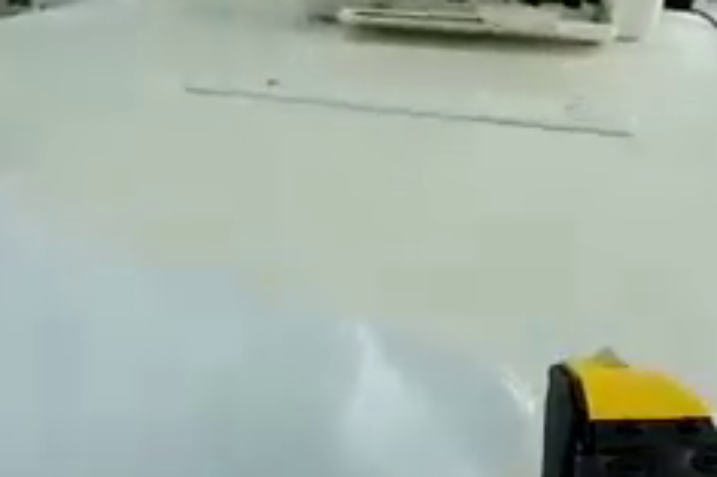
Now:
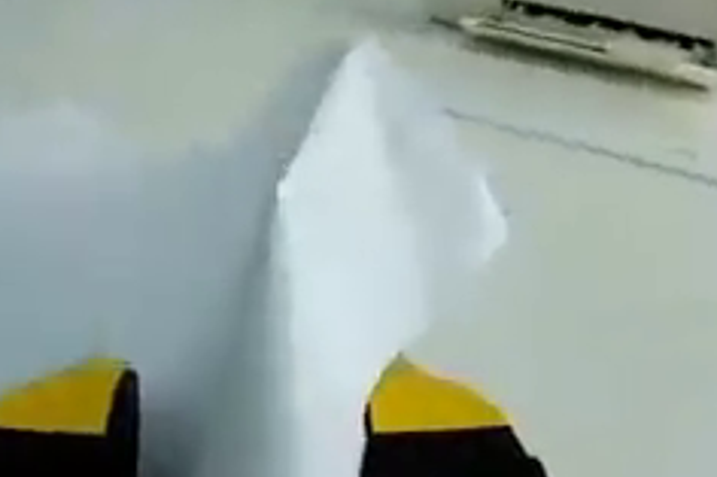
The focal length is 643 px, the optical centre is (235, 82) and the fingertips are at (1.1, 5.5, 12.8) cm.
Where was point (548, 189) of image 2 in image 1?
[440, 165]
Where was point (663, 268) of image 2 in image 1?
[560, 226]
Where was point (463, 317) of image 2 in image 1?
[345, 303]
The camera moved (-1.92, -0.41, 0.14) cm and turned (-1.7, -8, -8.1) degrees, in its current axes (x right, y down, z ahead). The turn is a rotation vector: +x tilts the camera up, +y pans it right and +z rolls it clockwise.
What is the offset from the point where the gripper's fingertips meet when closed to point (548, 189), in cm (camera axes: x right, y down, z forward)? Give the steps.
Match in image 1: (440, 165)
Lens distortion: too large to triangulate
Depth by eye ~ 26.7 cm
Right of the camera ~ 14.3 cm
Down from the camera ~ 4.9 cm
From the fingertips = (right, down, depth) - fingertips = (14.3, 4.9, 26.7) - (1.1, 5.5, 12.8) = (13.2, -0.6, 13.9) cm
Would the fingertips close on that exact spot? no
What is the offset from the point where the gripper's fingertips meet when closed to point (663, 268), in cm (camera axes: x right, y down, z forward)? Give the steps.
Match in image 1: (560, 226)
Lens distortion: too large to triangulate
Depth by eye ~ 19.6 cm
Right of the camera ~ 16.2 cm
Down from the camera ~ 7.1 cm
From the fingertips = (right, down, depth) - fingertips = (16.2, 7.1, 19.6) - (1.1, 5.5, 12.8) = (15.1, 1.6, 6.8) cm
Would the fingertips close on that exact spot? no
